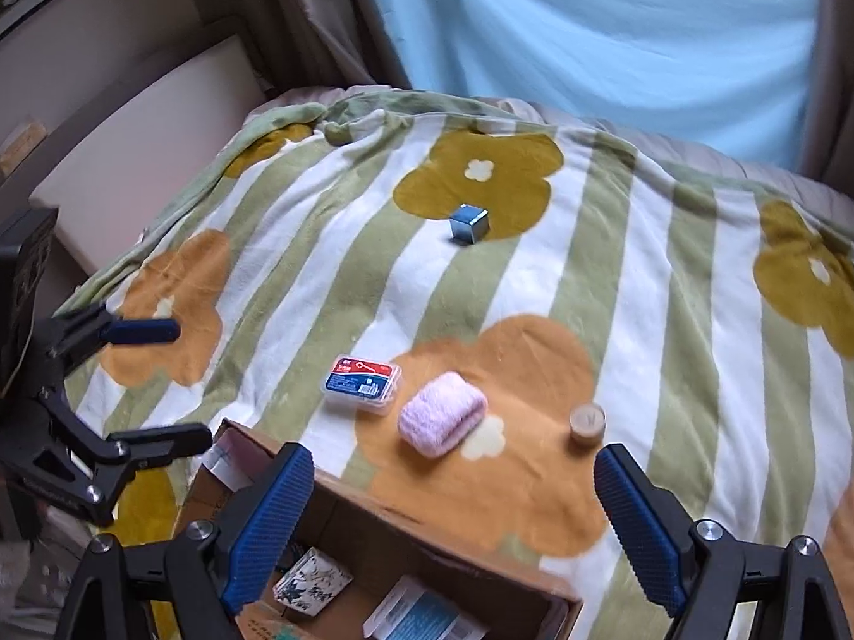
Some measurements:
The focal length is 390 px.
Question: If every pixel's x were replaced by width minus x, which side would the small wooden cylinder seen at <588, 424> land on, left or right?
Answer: left

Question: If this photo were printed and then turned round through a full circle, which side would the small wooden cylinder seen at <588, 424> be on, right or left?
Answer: right

